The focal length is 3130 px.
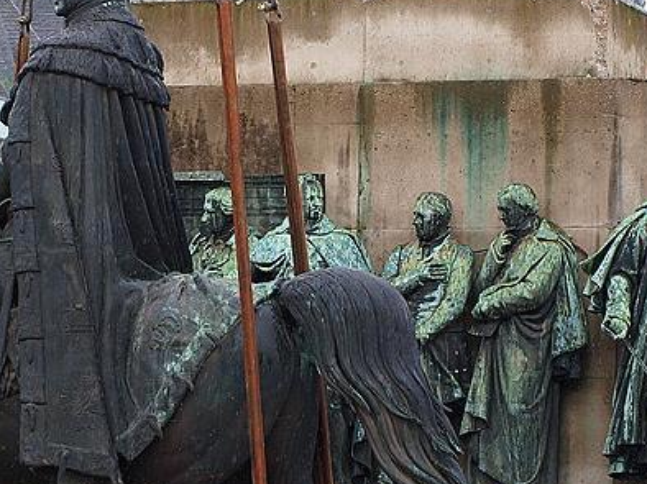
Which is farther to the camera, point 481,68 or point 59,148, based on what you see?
point 481,68

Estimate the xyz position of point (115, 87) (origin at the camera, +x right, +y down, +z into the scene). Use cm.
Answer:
(-101, -75, 1528)

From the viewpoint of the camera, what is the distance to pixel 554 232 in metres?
20.5

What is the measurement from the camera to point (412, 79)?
21.3 meters

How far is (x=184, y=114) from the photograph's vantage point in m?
21.3

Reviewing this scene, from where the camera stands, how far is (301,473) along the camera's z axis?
15268 mm

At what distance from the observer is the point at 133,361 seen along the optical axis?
15.1 meters

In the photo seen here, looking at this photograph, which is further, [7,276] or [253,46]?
[253,46]

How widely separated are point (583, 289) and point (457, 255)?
2.80ft

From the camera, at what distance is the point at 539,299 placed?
20.2 metres

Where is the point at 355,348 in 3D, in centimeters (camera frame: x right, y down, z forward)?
(15, 51, 1488)

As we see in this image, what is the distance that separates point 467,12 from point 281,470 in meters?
6.76

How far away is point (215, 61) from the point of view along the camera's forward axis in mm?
21542

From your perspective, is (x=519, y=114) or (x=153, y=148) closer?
(x=153, y=148)

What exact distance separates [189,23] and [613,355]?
149 inches

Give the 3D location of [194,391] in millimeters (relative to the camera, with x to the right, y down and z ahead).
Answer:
(-616, 715, 14952)

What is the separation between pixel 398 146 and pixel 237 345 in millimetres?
6338

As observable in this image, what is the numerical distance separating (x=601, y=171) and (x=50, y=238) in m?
6.59

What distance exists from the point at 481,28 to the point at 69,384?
23.3 feet

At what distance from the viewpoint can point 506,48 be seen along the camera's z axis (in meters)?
21.2

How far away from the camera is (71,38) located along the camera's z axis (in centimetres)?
1531
